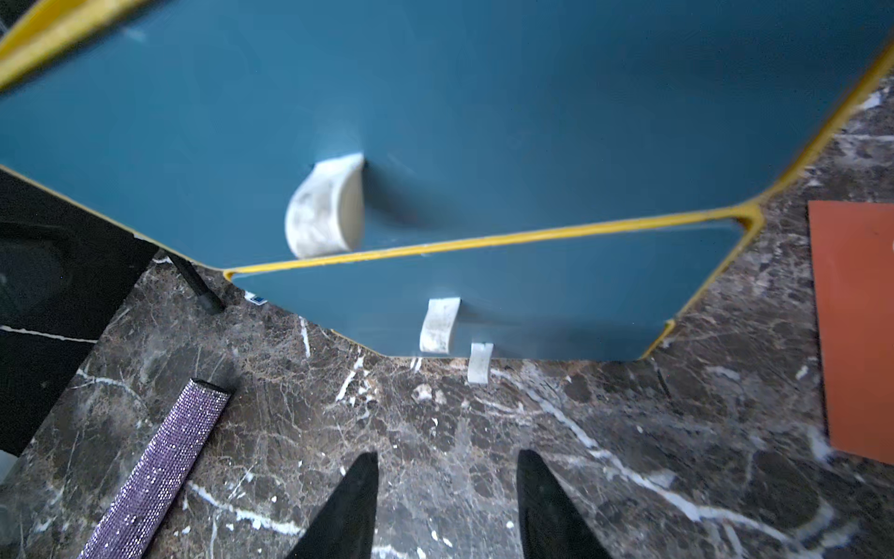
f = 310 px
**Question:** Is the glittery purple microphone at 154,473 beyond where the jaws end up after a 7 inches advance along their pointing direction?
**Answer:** no

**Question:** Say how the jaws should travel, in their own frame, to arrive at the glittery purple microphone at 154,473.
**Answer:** left 0.241 meters, down 0.158 meters and forward 0.104 meters

